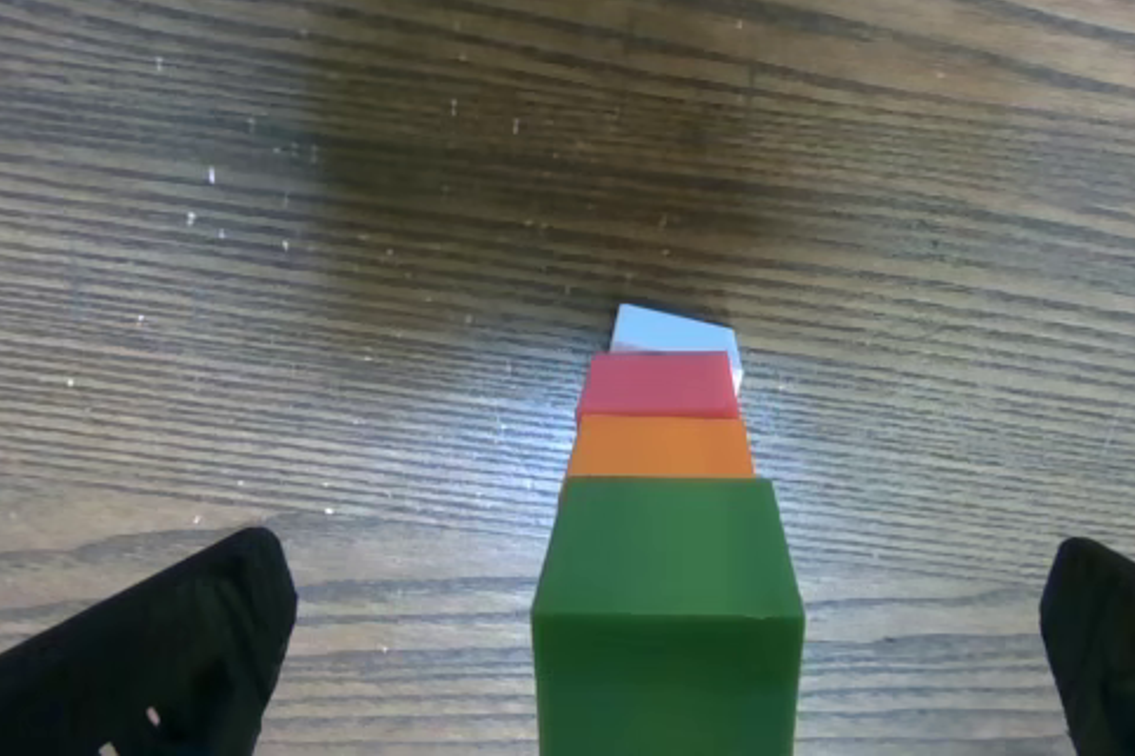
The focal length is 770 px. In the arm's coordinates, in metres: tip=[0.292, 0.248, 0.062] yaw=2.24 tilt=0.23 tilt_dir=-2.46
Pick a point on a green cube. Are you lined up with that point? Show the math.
Green cube: at (667, 592)
Going straight down, the gripper lands at: (664, 576)
Gap right in the image ≈ 0.000 m
Gap up in the image ≈ 0.011 m, ignoring height (the point only appears below the landing spot because of the viewpoint)
Image right, in the arm's axes = (cos(yaw), sin(yaw)) = (cos(2.24), sin(2.24)) = (-0.620, 0.784)
Image up, in the arm's axes = (-sin(yaw), cos(yaw)) = (-0.784, -0.620)
Move = gap right × image right + gap up × image up = 0.000 × (-0.620, 0.784) + 0.011 × (-0.784, -0.620) = (-0.009, -0.007) m
Target = tip + move = (0.292, 0.248) + (-0.009, -0.007) = (0.283, 0.241) m
Length of the move = √((-0.009)² + (-0.007)²) = 0.011 m
Lined up (within 0.02 m)? 0.011 < 0.02, so yes
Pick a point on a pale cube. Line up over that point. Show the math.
Pale cube: at (676, 333)
Going straight down, the gripper lands at: (664, 576)
Gap right in the image ≈ 0.001 m
Gap up in the image ≈ 0.014 m
Image right, in the arm's axes = (cos(yaw), sin(yaw)) = (cos(2.24), sin(2.24)) = (-0.620, 0.784)
Image up, in the arm's axes = (-sin(yaw), cos(yaw)) = (-0.784, -0.620)
Move = gap right × image right + gap up × image up = 0.001 × (-0.620, 0.784) + 0.014 × (-0.784, -0.620) = (-0.012, -0.008) m
Target = tip + move = (0.292, 0.248) + (-0.012, -0.008) = (0.280, 0.240) m
Length of the move = √((-0.012)² + (-0.008)²) = 0.014 m
Already lined up (within 0.02 m)? 0.014 < 0.02, so yes
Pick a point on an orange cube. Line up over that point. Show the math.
Orange cube: at (658, 448)
Going straight down, the gripper lands at: (664, 576)
Gap right in the image ≈ -0.002 m
Gap up in the image ≈ 0.012 m
Image right, in the arm's axes = (cos(yaw), sin(yaw)) = (cos(2.24), sin(2.24)) = (-0.620, 0.784)
Image up, in the arm's axes = (-sin(yaw), cos(yaw)) = (-0.784, -0.620)
Move = gap right × image right + gap up × image up = -0.002 × (-0.620, 0.784) + 0.012 × (-0.784, -0.620) = (-0.008, -0.009) m
Target = tip + move = (0.292, 0.248) + (-0.008, -0.009) = (0.284, 0.239) m
Length of the move = √((-0.008)² + (-0.009)²) = 0.012 m
Already lined up (within 0.02 m)? 0.012 < 0.02, so yes
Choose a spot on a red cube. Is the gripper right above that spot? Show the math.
Red cube: at (662, 385)
Going straight down, the gripper lands at: (664, 576)
Gap right in the image ≈ -0.002 m
Gap up in the image ≈ 0.014 m
Image right, in the arm's axes = (cos(yaw), sin(yaw)) = (cos(2.24), sin(2.24)) = (-0.620, 0.784)
Image up, in the arm's axes = (-sin(yaw), cos(yaw)) = (-0.784, -0.620)
Move = gap right × image right + gap up × image up = -0.002 × (-0.620, 0.784) + 0.014 × (-0.784, -0.620) = (-0.010, -0.010) m
Target = tip + move = (0.292, 0.248) + (-0.010, -0.010) = (0.282, 0.238) m
Length of the move = √((-0.010)² + (-0.010)²) = 0.014 m
Lined up (within 0.02 m)? 0.014 < 0.02, so yes
